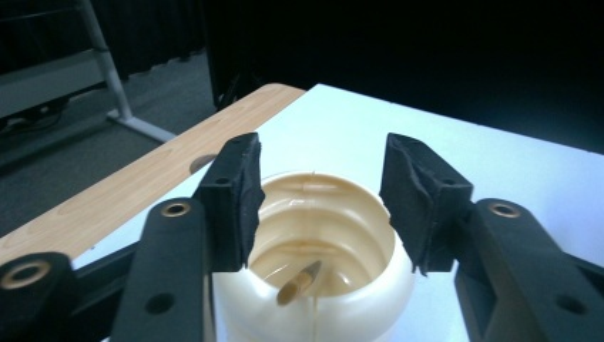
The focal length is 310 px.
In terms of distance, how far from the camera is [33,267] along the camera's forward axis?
0.059m

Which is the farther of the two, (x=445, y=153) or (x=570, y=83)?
(x=570, y=83)

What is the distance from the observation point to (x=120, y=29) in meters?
1.976

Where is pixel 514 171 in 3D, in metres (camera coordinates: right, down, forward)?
(0.244, 0.000, 0.352)

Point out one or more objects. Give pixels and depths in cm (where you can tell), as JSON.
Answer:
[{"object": "holder", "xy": [314, 315], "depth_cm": 12.0}, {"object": "thin tan stick", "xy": [299, 282]}]

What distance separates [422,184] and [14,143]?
2112mm

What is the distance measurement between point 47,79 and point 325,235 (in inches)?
65.51

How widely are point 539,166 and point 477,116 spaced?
0.540 m

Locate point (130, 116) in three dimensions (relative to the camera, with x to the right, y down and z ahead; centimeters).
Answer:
(-93.9, -30.2, 168.1)

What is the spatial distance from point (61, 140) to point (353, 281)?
1.901 m

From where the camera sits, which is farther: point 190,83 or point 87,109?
point 190,83

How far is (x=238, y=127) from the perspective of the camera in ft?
1.493

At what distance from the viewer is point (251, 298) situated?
0.416 ft

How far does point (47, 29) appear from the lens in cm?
159.2

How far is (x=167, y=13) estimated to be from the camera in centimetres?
220.5

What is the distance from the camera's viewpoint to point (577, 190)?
1.077 feet

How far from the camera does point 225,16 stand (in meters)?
1.243

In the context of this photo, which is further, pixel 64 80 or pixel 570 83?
pixel 64 80
